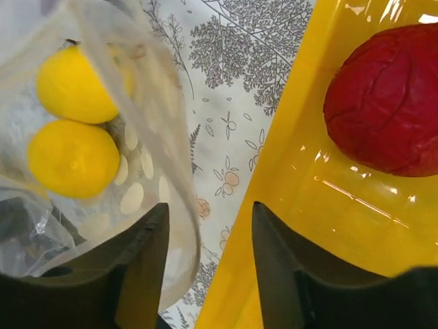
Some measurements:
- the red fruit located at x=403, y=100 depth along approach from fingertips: 0.6 in
